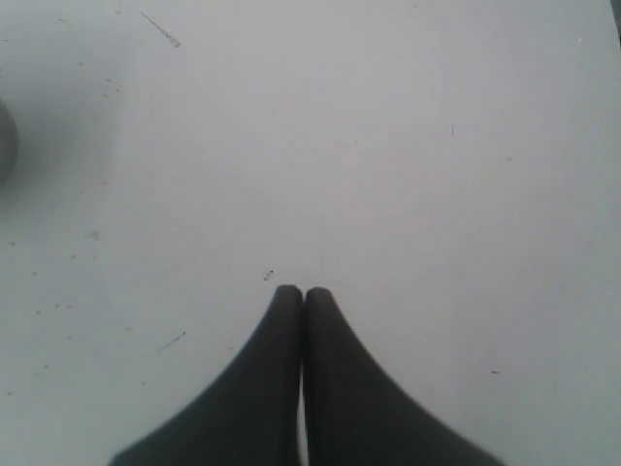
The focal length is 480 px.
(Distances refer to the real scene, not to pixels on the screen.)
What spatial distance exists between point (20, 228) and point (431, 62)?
1.030ft

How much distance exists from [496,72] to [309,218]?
0.197 m

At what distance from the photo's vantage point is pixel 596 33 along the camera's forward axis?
40.4cm

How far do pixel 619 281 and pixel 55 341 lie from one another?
354 millimetres

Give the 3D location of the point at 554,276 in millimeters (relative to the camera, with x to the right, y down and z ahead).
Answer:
(161, 40, 316)

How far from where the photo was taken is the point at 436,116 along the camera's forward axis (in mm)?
359

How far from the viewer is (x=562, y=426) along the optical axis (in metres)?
0.281

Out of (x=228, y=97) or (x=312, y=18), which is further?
(x=312, y=18)

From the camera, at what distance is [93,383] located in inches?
10.63

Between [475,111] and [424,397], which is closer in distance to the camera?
[424,397]

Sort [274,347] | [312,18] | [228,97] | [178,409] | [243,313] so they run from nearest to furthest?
[274,347], [178,409], [243,313], [228,97], [312,18]

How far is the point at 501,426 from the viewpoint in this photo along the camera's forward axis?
0.913 feet

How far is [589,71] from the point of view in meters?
0.387

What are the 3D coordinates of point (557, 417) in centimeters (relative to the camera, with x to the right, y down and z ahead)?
(14.5, 11.9, 28.2)

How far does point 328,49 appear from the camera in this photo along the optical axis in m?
0.376

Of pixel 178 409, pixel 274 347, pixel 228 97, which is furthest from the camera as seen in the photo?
pixel 228 97

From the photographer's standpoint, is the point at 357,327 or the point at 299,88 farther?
the point at 299,88

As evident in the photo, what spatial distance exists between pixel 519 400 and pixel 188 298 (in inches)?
8.11

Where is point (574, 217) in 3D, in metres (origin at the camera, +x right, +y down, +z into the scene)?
(0.184, 0.002, 0.334)

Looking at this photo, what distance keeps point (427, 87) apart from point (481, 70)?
0.049 meters

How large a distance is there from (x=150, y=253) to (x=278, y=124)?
127 millimetres

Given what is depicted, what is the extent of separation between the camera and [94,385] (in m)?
0.270

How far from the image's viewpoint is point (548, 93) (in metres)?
0.375
